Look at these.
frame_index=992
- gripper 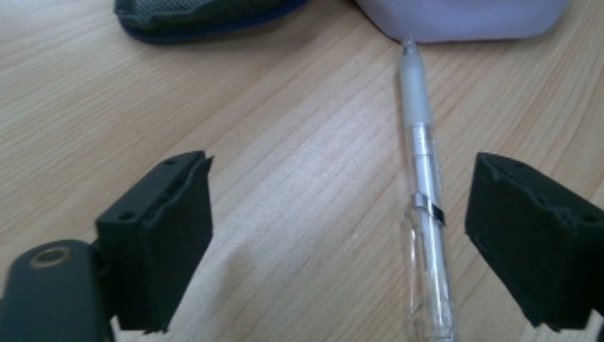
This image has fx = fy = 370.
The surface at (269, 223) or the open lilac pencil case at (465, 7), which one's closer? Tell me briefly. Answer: The surface at (269, 223), by the look of it.
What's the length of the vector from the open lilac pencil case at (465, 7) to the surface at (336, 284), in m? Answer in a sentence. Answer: They're about 0.136m apart.
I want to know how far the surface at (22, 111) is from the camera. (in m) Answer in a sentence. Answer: I'd estimate 0.155m.
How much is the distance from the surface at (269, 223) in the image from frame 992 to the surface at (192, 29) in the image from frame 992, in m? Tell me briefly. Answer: Best guess: 0.094m.
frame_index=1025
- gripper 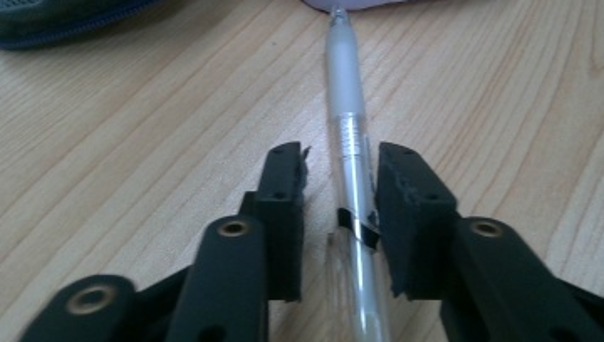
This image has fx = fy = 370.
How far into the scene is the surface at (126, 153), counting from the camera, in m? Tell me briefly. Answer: About 0.122m from the camera.
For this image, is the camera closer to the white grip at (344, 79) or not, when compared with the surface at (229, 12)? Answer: yes
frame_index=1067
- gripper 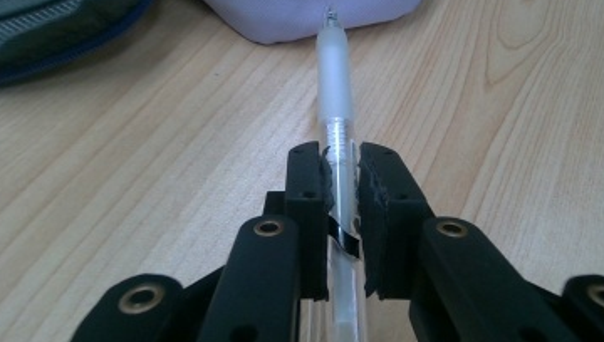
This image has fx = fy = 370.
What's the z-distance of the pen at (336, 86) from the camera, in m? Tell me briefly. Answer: About 0.111m from the camera.
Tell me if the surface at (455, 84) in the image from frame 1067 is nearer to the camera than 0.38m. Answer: yes
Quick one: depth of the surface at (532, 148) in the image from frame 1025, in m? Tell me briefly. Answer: Around 0.119m.
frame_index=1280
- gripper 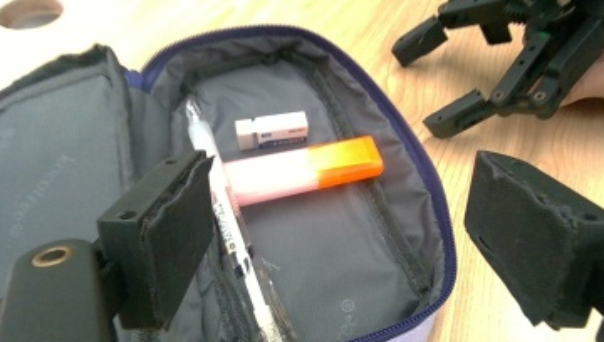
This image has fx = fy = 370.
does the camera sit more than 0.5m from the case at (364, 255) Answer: no
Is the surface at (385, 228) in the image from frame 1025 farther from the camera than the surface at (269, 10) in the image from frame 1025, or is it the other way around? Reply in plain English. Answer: The surface at (269, 10) in the image from frame 1025, by depth.
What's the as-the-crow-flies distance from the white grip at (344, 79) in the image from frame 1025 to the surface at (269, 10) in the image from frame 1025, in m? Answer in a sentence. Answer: I get 0.050m.
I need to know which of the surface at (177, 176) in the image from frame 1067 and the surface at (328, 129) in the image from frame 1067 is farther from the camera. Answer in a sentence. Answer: The surface at (177, 176) in the image from frame 1067 is more distant.
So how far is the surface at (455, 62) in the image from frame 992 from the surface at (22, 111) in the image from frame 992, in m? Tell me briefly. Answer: Close to 0.194m.
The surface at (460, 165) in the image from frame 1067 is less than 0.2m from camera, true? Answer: yes
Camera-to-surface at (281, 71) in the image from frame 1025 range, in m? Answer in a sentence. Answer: The camera is 0.136m from the surface at (281, 71) in the image from frame 1025.
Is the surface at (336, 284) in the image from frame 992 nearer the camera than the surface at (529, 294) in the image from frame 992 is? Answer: no
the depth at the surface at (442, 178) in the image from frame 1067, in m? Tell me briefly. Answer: About 0.140m from the camera.
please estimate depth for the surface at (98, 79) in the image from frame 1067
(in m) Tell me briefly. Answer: Roughly 0.157m from the viewpoint.
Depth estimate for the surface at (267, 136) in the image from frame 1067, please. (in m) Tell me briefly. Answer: Around 0.147m.
